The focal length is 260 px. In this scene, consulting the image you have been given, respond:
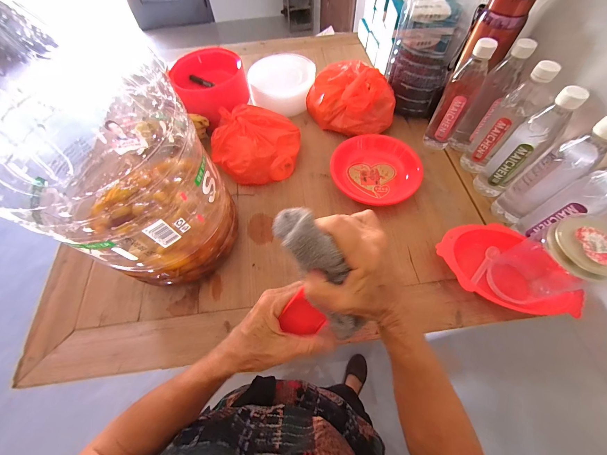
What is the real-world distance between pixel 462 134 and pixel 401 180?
0.661 feet

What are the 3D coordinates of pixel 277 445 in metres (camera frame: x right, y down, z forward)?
(-0.029, 0.239, 0.280)

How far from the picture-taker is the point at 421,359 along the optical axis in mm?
239

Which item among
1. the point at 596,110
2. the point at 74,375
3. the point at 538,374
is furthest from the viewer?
the point at 538,374

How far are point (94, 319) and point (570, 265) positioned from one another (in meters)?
0.75

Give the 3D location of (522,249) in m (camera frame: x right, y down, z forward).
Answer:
(0.349, 0.035, 0.408)

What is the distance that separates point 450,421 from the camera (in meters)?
0.24

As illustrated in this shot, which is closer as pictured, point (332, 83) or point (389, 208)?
point (389, 208)

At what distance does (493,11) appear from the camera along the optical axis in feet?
1.47

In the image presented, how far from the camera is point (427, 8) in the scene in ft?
2.05

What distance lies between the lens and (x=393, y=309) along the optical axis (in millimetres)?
232

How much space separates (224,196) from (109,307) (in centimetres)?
30.9

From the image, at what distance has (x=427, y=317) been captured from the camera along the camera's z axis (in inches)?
17.15

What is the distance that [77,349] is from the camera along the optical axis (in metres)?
0.45

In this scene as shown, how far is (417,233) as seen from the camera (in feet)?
1.73

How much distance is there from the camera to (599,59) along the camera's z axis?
38.2 centimetres

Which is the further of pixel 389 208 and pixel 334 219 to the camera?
pixel 389 208

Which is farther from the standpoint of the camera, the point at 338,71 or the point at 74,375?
the point at 338,71

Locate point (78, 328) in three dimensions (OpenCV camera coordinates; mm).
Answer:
(-412, 186, 468)

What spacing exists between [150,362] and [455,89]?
766 millimetres

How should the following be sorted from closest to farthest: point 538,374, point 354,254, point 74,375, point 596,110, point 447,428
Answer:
1. point 354,254
2. point 447,428
3. point 596,110
4. point 74,375
5. point 538,374

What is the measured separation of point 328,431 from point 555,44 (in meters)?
0.69

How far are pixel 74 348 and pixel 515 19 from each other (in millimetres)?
962
